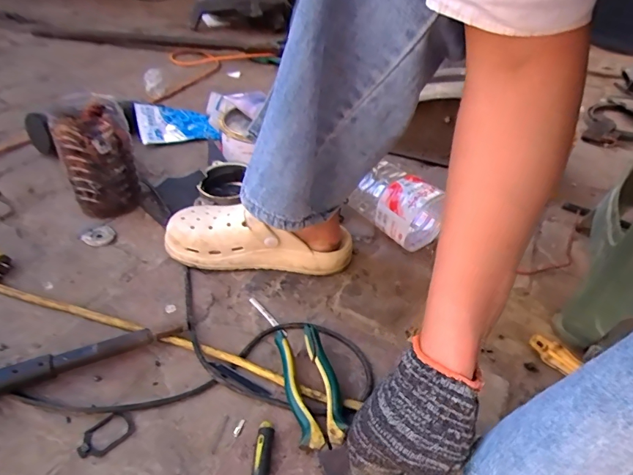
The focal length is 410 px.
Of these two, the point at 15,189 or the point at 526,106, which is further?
the point at 15,189

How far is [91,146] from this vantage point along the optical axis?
0.561 meters

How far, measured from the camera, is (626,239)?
0.468 metres

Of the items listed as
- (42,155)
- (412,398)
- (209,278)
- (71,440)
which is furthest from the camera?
(42,155)

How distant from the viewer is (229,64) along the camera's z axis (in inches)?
47.72

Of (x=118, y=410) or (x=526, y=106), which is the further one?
(x=118, y=410)

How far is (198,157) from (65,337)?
42.3cm

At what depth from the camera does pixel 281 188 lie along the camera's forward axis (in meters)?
0.392

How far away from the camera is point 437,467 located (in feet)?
0.831

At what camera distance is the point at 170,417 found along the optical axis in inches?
16.00

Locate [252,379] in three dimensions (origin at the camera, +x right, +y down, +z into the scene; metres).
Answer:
(-0.070, 0.154, 0.445)

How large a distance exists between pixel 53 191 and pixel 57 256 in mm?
191

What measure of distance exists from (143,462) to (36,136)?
0.635 m

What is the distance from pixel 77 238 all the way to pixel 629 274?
2.370 feet

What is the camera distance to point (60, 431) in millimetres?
389

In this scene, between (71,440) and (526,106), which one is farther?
(71,440)

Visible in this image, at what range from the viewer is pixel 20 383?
40.3 cm

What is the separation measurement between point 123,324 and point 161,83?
73.7cm

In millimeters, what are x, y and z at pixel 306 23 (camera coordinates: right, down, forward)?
(-8, -166, 317)

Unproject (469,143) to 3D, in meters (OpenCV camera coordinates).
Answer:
(0.112, -0.069, 0.299)

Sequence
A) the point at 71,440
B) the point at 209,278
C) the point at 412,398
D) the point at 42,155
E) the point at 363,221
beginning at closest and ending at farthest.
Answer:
1. the point at 412,398
2. the point at 71,440
3. the point at 209,278
4. the point at 363,221
5. the point at 42,155

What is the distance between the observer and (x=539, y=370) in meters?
0.491

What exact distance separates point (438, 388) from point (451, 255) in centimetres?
8.9
